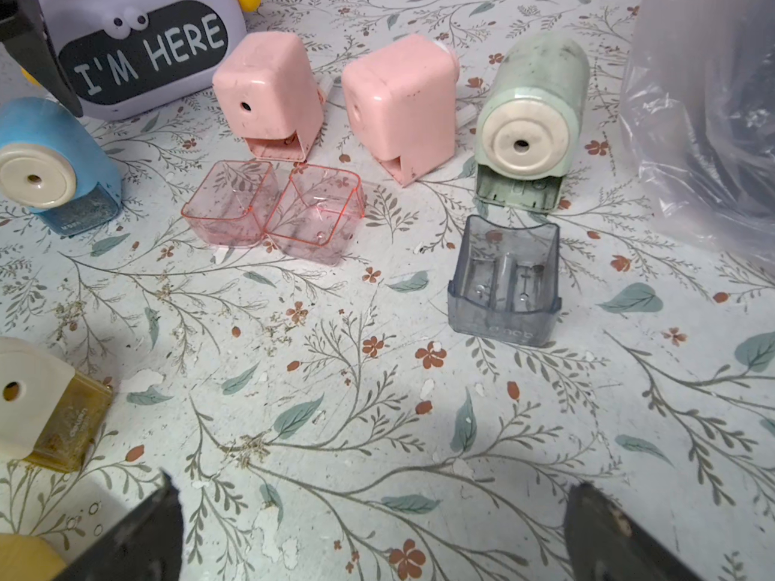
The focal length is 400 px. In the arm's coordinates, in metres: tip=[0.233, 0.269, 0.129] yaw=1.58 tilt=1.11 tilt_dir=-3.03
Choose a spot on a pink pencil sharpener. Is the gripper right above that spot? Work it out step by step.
Pink pencil sharpener: at (400, 81)
Where the gripper would land: (427, 560)
Error right in the picture ≈ 0.007 m (measured in the arm's xy plane; from this camera angle, the point appears left of the landing spot)
Error up in the picture ≈ 0.232 m
Picture right, in the arm's axes = (cos(yaw), sin(yaw)) = (cos(1.58), sin(1.58)) = (-0.009, 1.000)
Picture up, in the arm's axes = (-sin(yaw), cos(yaw)) = (-1.000, -0.009)
Move = error right × picture right + error up × picture up = 0.007 × (-0.009, 1.000) + 0.232 × (-1.000, -0.009) = (-0.232, 0.005) m
New position = tip + move = (0.233, 0.269) + (-0.232, 0.005) = (0.001, 0.274) m
Length of the move = √((-0.232)² + 0.005²) = 0.232 m
Lined up (within 0.02 m)? 0.232 ≥ 0.02, so no
